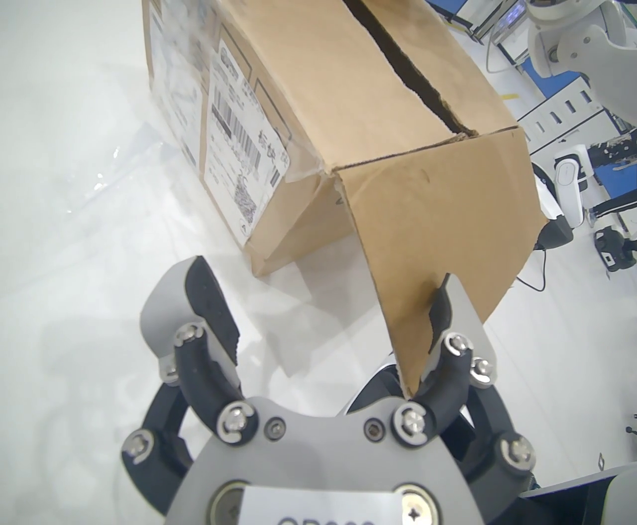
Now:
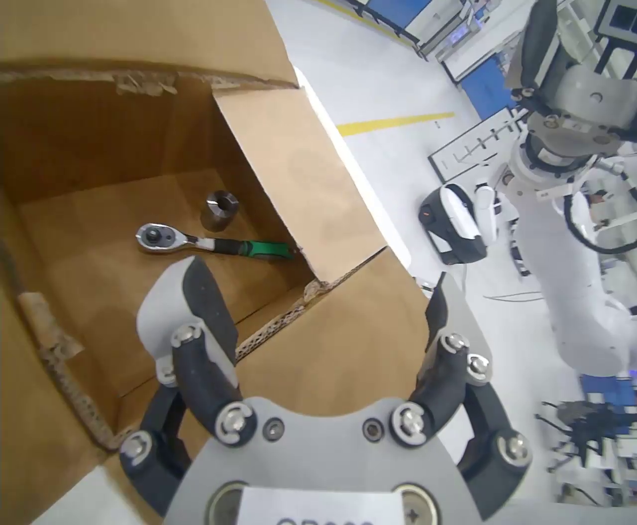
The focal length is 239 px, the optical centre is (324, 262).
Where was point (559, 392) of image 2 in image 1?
out of view
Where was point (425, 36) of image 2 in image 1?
[478, 19]
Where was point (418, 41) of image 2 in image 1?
[471, 25]
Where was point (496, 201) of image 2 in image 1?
[581, 175]
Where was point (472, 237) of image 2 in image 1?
[554, 217]
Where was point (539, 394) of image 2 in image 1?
[631, 406]
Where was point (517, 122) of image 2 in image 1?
[592, 93]
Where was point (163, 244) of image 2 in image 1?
hidden
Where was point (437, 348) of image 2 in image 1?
on the gripper
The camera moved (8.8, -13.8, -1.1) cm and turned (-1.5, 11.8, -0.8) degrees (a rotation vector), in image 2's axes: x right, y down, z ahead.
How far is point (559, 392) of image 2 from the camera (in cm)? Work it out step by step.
Match in image 1: out of view, so can't triangulate
Depth: about 292.2 cm
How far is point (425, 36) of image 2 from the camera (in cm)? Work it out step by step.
Match in image 1: (478, 19)
Lens distortion: too large to triangulate
Depth: about 374.3 cm
